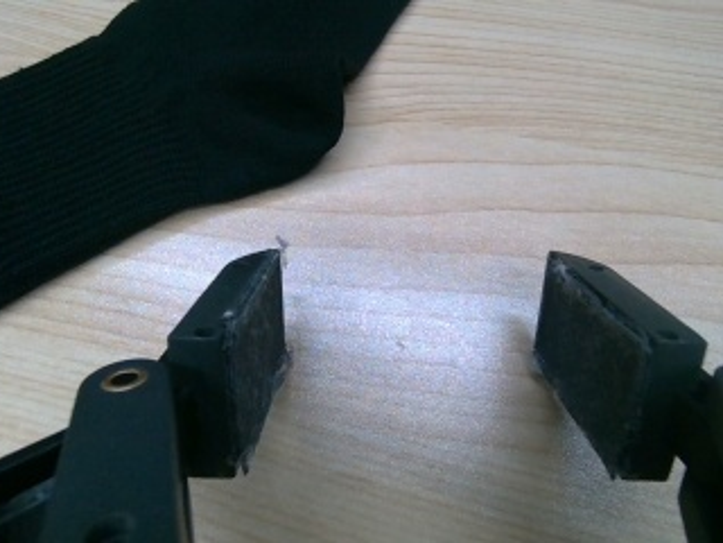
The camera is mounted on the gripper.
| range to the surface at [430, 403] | 10.0 centimetres |
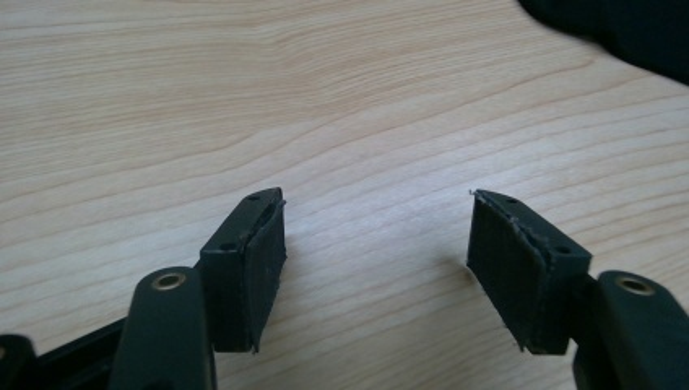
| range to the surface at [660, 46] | 15.8 centimetres |
